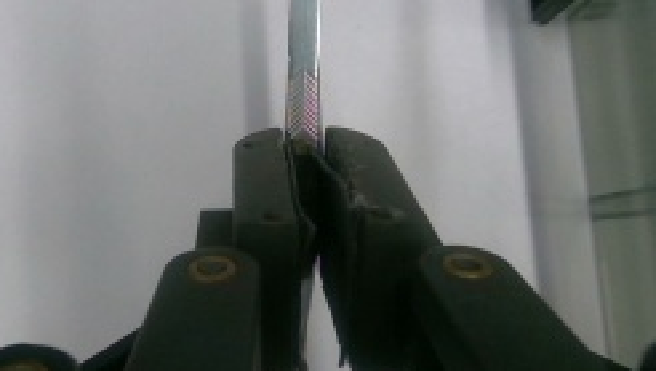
Tell me the distance from the viewpoint to the point at 289,308.
[A] 3.2 inches [B] 5.0 inches [C] 7.8 inches
Answer:
[A] 3.2 inches
Identify whichever of the point at 214,305 and the point at 604,25 lies farther from the camera.
[A] the point at 214,305 [B] the point at 604,25
Answer:
[B] the point at 604,25
Which object has the greater depth, the point at 166,361 or the point at 598,313?
[A] the point at 166,361 [B] the point at 598,313
Answer:
[B] the point at 598,313
